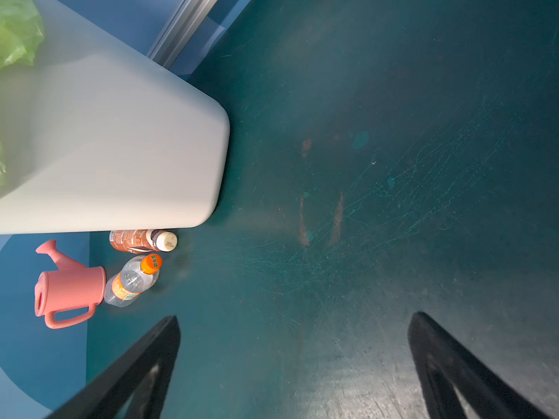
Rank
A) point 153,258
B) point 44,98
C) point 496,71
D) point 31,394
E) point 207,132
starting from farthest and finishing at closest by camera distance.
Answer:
point 31,394 > point 153,258 > point 207,132 > point 44,98 > point 496,71

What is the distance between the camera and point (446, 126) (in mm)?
196

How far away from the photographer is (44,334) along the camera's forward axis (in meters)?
0.673

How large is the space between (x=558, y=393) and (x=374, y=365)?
11.7 cm

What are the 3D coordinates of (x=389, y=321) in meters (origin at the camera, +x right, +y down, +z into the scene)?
(0.101, 0.094, 0.217)

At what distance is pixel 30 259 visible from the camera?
701mm

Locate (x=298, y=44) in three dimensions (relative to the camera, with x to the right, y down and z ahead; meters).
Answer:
(0.027, -0.214, 0.309)

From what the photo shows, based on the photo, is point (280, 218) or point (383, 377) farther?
point (280, 218)

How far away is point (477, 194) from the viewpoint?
181 millimetres

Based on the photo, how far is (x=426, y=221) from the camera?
0.664 ft

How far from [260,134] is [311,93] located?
0.092 meters

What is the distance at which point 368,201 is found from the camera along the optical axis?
236mm

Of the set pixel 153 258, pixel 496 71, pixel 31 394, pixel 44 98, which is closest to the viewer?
pixel 496 71

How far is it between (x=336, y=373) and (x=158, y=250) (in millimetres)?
354

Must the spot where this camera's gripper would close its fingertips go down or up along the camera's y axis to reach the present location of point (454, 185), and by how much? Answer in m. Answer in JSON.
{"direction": "up", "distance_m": 0.063}

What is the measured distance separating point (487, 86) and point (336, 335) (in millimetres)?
251

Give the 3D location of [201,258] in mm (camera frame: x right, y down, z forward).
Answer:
(-128, 74, 402)

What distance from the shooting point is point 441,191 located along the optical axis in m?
0.197

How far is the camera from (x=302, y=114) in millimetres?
296

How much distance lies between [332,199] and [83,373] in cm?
84.6

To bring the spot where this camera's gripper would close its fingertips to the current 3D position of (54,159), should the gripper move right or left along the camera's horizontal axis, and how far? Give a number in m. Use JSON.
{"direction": "left", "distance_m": 0.203}

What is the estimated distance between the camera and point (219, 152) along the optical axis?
354 mm

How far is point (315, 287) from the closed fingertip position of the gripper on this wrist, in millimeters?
177

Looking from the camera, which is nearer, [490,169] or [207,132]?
[490,169]

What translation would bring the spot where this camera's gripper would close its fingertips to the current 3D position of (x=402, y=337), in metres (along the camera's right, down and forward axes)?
(0.105, 0.060, 0.112)

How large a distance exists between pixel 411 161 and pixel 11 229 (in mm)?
372

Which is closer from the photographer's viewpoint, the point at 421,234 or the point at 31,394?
the point at 421,234
